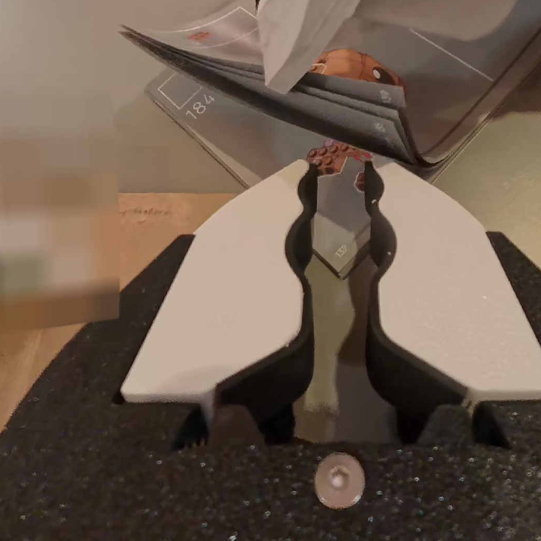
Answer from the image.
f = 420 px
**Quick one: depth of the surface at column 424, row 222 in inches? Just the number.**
4

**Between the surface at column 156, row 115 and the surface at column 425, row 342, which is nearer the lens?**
surface at column 425, row 342

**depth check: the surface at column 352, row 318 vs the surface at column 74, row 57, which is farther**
surface at column 74, row 57

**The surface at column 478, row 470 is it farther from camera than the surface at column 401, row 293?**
No

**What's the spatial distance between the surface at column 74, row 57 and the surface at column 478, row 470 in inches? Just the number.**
10

